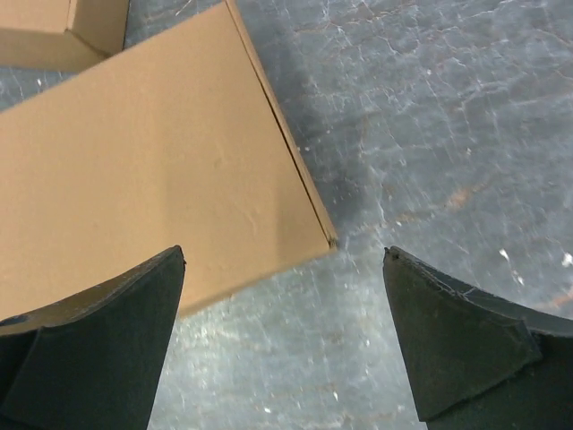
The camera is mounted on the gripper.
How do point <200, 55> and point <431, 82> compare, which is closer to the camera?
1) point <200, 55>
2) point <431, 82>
1
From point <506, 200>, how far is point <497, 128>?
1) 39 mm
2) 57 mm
2
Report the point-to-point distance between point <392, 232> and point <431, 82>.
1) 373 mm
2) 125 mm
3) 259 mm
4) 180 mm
2
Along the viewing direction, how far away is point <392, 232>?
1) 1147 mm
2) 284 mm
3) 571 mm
2
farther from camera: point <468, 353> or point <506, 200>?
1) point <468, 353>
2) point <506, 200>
2
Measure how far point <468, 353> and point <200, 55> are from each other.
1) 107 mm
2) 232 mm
2
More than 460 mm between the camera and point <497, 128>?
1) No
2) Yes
1
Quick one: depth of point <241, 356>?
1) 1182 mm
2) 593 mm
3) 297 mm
3
